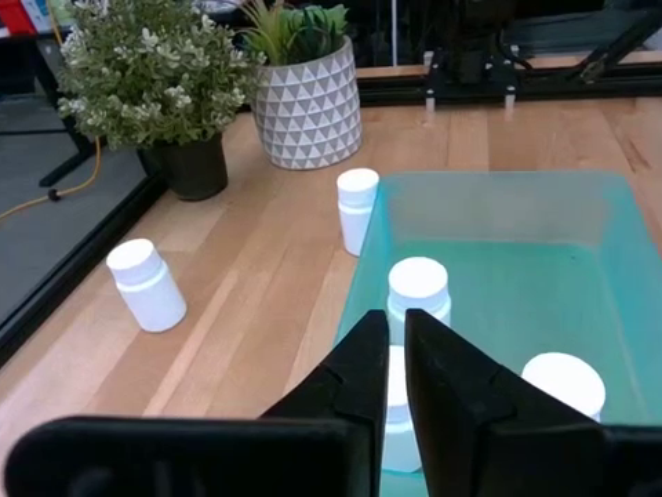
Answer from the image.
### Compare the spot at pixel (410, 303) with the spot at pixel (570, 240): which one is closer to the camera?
the spot at pixel (410, 303)

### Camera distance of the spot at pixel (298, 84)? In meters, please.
about 0.485 m

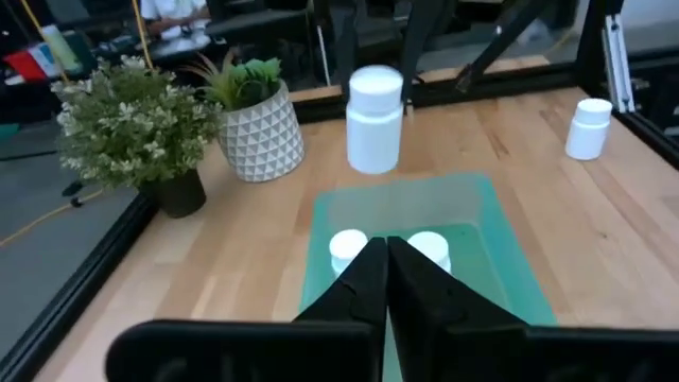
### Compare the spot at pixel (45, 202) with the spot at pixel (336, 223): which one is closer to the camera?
the spot at pixel (336, 223)

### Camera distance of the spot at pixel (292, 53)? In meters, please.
about 0.989 m

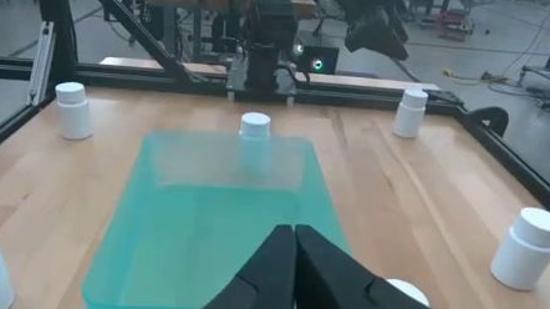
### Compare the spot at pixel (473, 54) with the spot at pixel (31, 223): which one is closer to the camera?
the spot at pixel (31, 223)

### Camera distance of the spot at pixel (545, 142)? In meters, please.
about 2.879 m

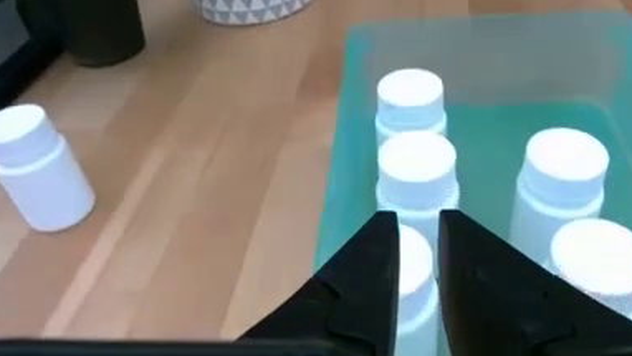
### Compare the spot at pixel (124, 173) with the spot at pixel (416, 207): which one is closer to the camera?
the spot at pixel (416, 207)

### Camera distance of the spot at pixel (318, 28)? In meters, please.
about 0.505 m

